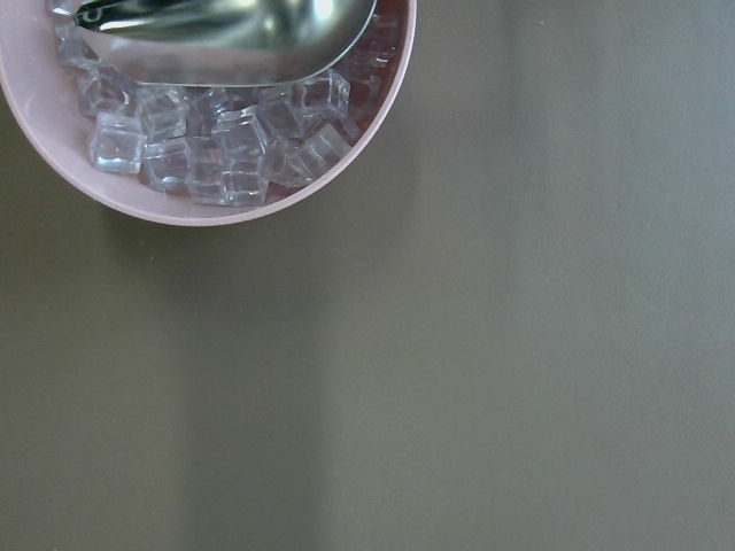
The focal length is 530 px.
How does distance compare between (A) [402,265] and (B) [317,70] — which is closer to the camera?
(B) [317,70]

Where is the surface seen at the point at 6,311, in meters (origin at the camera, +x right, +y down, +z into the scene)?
(-0.240, 0.025, 0.350)

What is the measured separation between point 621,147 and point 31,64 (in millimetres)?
336

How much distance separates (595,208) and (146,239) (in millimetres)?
288

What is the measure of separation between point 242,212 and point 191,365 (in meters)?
0.137

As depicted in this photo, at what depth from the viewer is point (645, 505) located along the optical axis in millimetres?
331

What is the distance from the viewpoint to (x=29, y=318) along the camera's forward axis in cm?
34.9

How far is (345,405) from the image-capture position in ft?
1.115

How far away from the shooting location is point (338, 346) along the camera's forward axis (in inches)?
13.39

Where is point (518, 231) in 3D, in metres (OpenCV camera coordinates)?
(0.094, -0.027, 0.335)

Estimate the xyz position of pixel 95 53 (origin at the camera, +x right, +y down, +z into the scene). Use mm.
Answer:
(-145, -117, 282)

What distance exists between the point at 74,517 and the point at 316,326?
20.4 cm

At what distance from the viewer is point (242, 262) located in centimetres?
34.3

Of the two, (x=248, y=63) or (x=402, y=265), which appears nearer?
(x=248, y=63)

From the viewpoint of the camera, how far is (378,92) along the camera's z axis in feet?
0.942

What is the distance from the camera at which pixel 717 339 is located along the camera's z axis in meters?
0.329

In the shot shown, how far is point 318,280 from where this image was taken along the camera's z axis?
13.41 inches

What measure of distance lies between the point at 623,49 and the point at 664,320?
172mm

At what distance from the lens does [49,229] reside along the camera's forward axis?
0.349 metres

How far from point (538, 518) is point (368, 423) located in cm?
12.2

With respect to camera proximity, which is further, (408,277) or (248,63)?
(408,277)
